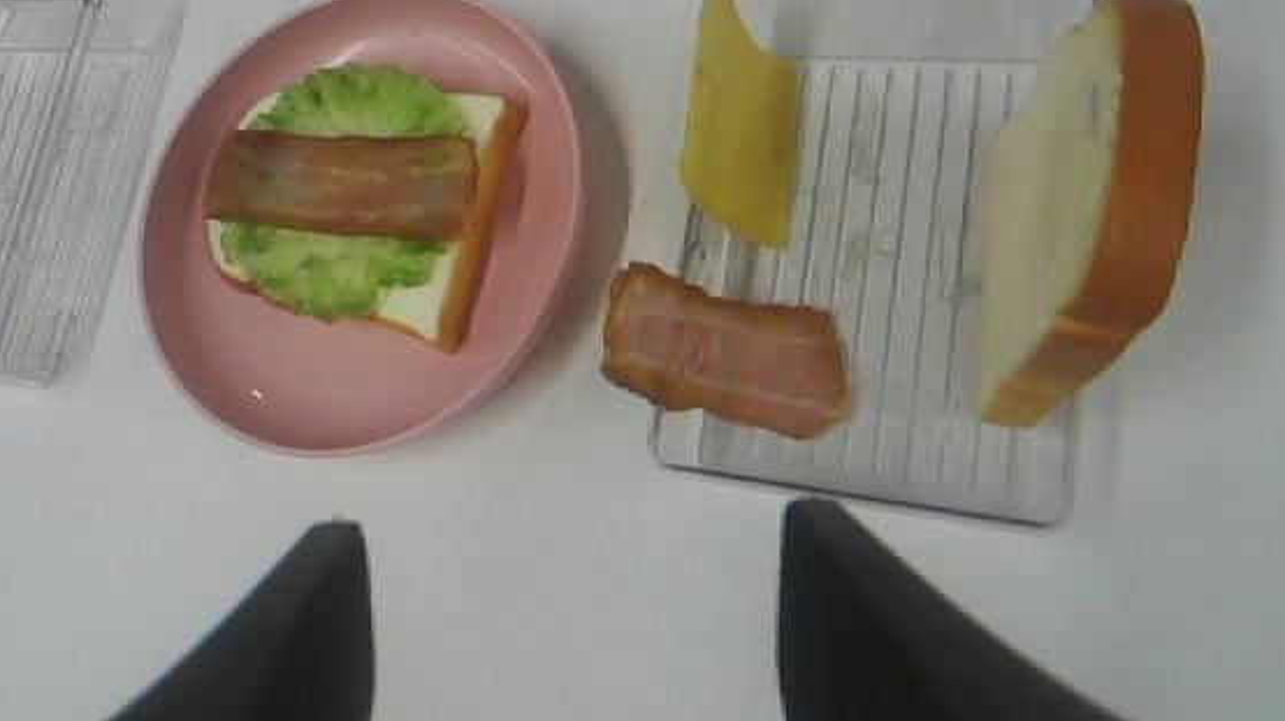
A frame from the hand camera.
After applying np.flipud to the image, which would appear higher, the bacon strip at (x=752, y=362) or the sandwich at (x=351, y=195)? -> the bacon strip
Splitting the picture with one vertical line so the bacon strip and the sandwich land on different sides, which side gets the bacon strip: right or left? -> right
Suppose the picture is reflected across a vertical line. Would the sandwich then sit to the right or left of the bacon strip? -> right
If the picture loses rows of pixels from its top, does the sandwich outlast the bacon strip? -> no
